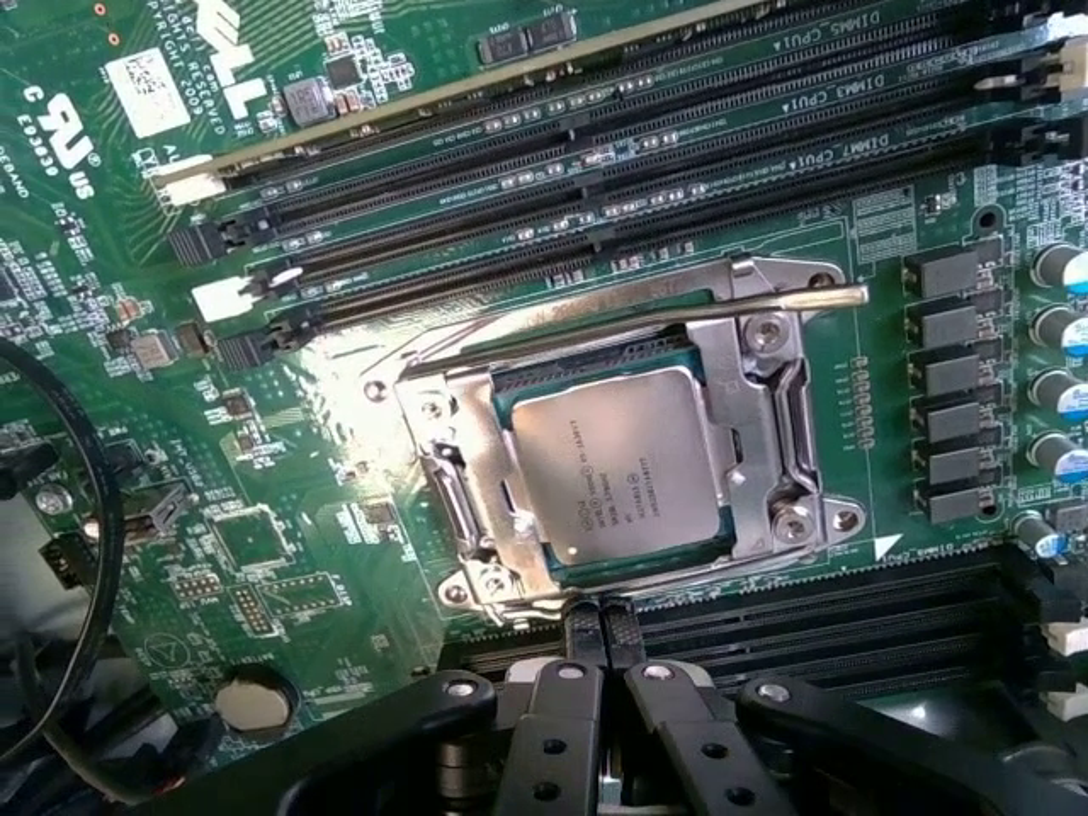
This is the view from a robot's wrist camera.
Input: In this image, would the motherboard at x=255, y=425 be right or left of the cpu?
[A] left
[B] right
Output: A
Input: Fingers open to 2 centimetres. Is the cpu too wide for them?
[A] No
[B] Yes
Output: B
